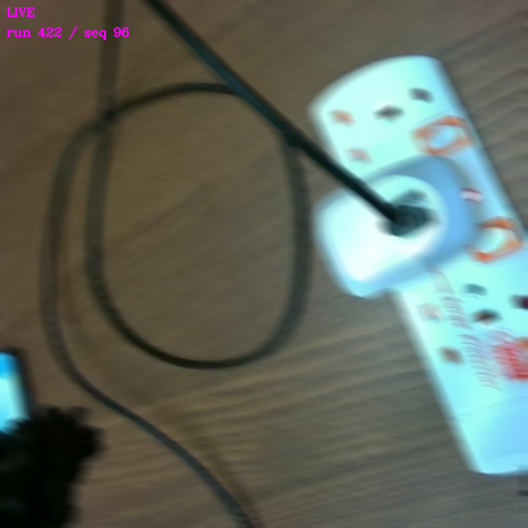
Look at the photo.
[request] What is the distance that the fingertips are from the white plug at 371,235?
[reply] 12.5cm
